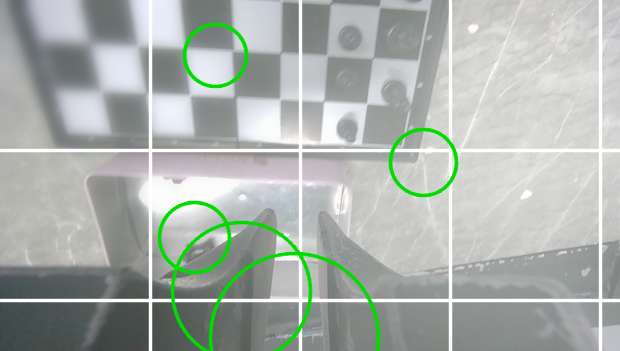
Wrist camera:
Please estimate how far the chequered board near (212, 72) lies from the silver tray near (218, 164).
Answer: Roughly 0.07 metres in a straight line.
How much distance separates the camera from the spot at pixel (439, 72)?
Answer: The depth is 0.24 metres.
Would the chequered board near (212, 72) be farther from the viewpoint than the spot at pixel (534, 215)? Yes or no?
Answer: no
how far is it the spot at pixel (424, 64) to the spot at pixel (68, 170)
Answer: About 0.30 metres apart.
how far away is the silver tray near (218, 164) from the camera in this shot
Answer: Approximately 0.24 metres.
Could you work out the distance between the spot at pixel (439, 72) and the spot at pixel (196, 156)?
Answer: Somewhere around 0.20 metres.
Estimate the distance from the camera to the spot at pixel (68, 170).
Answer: Its depth is about 0.27 metres.
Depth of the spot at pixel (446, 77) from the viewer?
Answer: I'd say 0.24 metres.
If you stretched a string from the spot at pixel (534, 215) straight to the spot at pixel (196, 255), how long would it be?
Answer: 0.32 metres or so.
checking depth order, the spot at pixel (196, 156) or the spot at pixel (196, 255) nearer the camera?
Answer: The spot at pixel (196, 156) is the nearer one.
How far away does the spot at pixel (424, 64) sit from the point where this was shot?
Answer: Maybe 0.22 metres.
